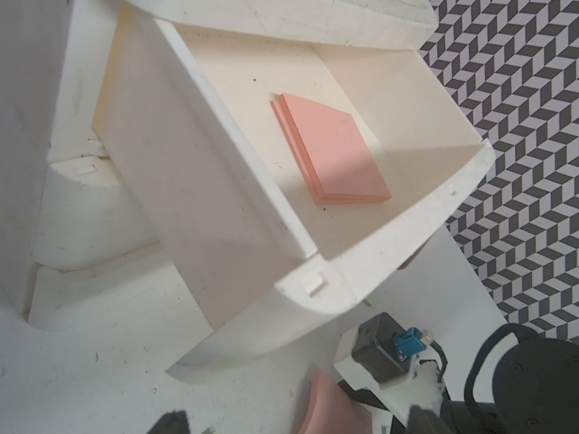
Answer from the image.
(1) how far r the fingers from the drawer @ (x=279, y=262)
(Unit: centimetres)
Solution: 3.9 cm.
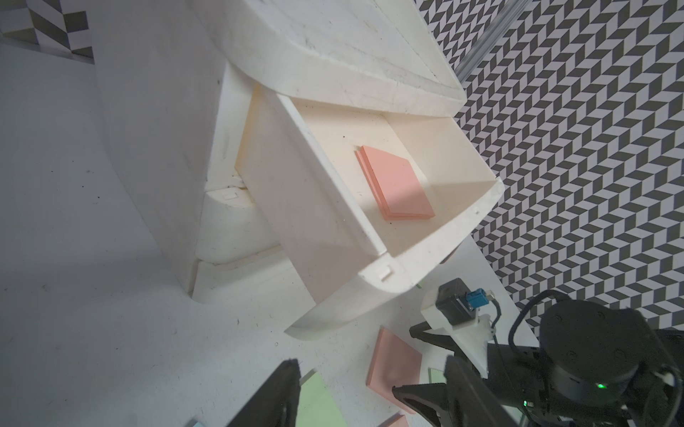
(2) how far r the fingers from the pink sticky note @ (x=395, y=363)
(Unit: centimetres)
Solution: 28.1 cm.
